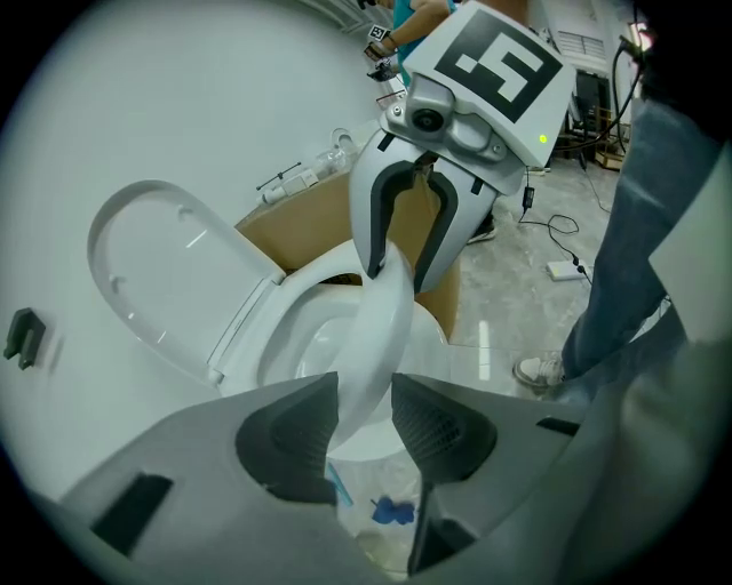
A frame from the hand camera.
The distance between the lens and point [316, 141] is 37 inches.
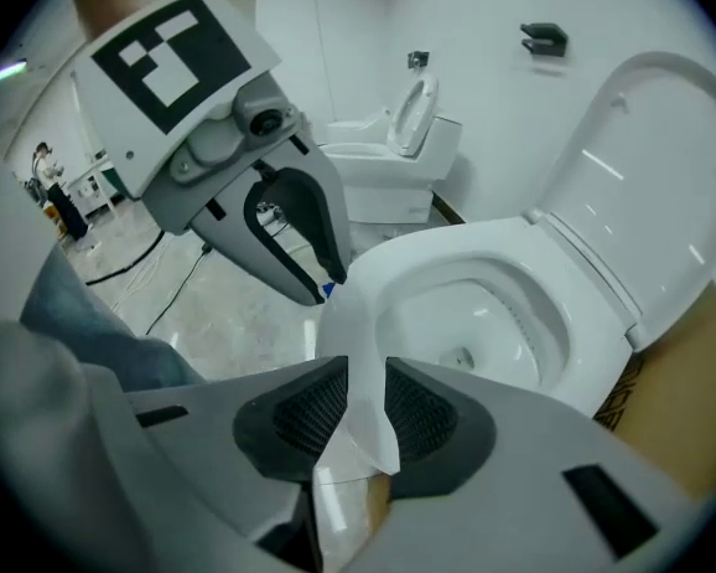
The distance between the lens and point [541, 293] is 10 inches.
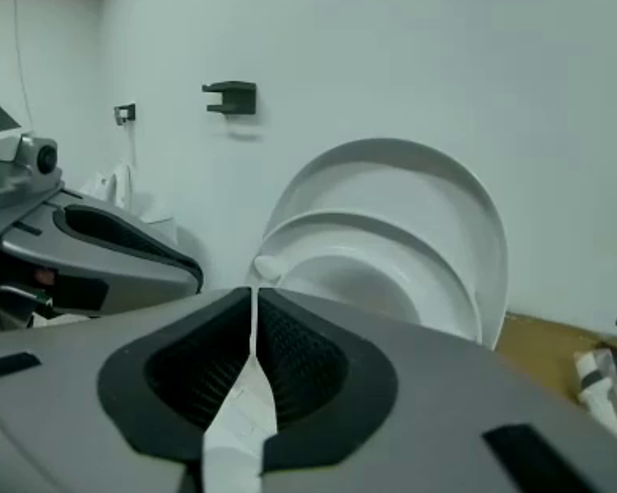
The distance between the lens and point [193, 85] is 30 inches.
